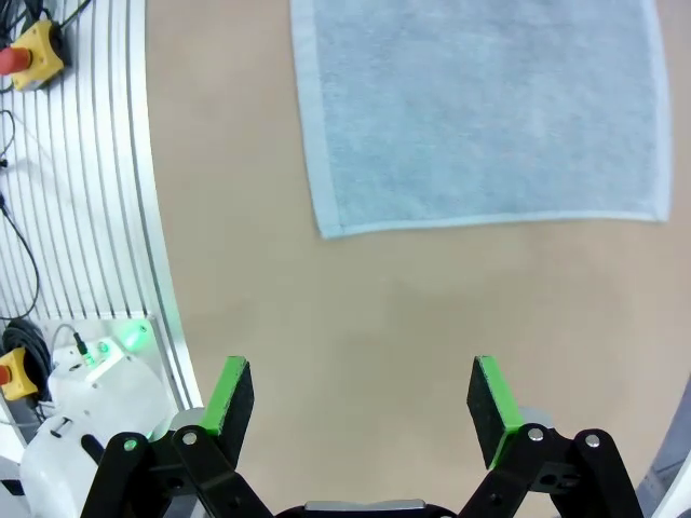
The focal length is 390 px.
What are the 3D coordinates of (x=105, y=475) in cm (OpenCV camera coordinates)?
(-6.2, 5.3, 7.7)

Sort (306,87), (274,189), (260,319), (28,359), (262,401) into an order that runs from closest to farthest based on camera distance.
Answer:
(306,87)
(274,189)
(260,319)
(262,401)
(28,359)

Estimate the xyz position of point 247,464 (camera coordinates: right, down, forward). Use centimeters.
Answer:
(-11.3, 22.3, 39.7)

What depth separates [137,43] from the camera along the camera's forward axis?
39.0cm

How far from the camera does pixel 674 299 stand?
1.062 feet

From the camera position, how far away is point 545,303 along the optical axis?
32.7 centimetres

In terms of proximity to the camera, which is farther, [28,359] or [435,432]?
[28,359]

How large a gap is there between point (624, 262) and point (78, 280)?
2.267 ft

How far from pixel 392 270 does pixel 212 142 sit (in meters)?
0.18

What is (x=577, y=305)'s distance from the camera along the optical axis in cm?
32.7

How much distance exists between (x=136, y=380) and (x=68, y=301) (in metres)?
0.17

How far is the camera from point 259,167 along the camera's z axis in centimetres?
30.1

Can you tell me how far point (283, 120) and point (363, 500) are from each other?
0.41 metres

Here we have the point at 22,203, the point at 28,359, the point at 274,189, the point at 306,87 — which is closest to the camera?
the point at 306,87

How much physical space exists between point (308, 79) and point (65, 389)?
1.642 ft

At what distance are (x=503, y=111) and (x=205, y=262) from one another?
280mm

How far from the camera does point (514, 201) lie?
0.988 ft

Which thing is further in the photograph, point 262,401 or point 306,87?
point 262,401

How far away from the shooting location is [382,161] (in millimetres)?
297

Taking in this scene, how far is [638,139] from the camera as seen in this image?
0.28 meters

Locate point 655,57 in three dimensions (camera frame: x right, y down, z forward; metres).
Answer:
(0.297, -0.203, 0.250)

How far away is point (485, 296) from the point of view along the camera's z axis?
0.33 metres

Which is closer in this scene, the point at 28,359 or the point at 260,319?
the point at 260,319
